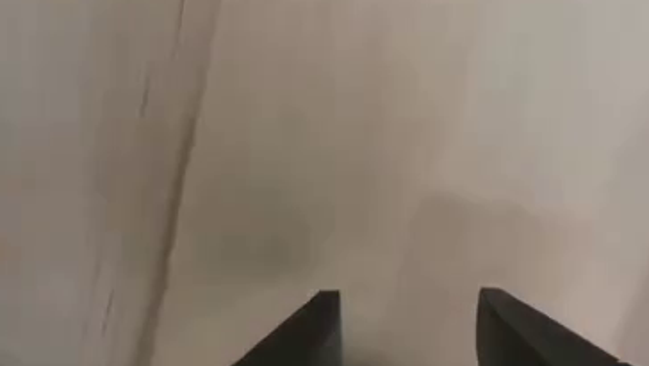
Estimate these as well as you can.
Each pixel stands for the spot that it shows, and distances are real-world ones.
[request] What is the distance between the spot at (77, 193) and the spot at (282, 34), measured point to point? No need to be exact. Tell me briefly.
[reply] Straight line: 5 centimetres.
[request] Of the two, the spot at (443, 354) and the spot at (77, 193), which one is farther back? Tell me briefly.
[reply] My answer is the spot at (443, 354).
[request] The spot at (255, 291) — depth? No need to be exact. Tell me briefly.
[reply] I'd estimate 12 centimetres.
